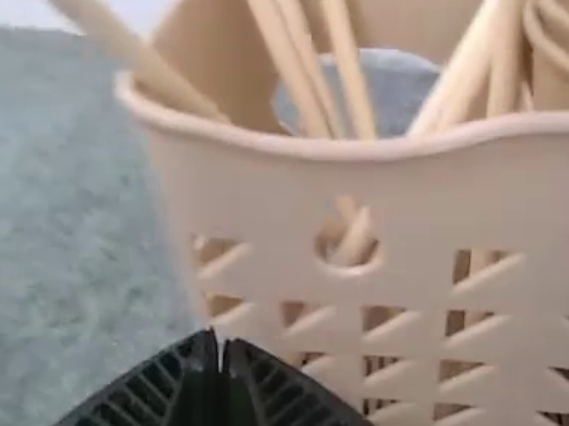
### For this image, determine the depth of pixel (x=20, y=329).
approx. 28.3 centimetres

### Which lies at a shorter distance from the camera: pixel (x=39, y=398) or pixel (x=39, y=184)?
pixel (x=39, y=398)

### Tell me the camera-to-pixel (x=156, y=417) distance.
approx. 10.1 centimetres

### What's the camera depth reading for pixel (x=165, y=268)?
approx. 29.7 centimetres

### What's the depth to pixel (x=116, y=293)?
approx. 28.8 centimetres

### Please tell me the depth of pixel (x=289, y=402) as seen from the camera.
approx. 10.7 centimetres

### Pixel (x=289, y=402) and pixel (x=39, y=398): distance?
approx. 18.2 centimetres

